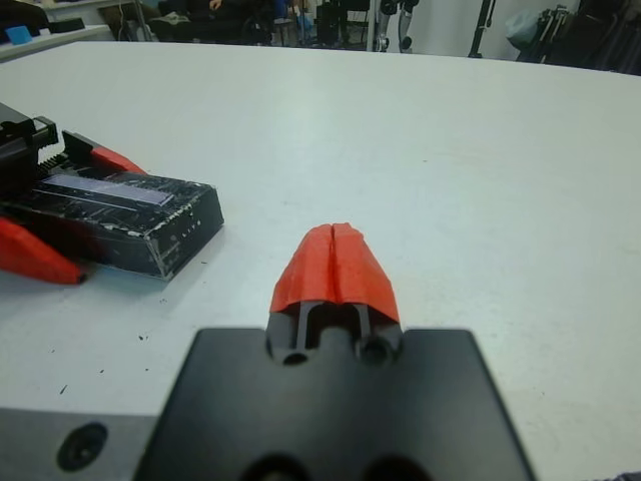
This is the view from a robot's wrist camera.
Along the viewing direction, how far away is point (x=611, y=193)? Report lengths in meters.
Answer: 0.195 meters
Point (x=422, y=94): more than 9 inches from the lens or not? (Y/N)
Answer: Y
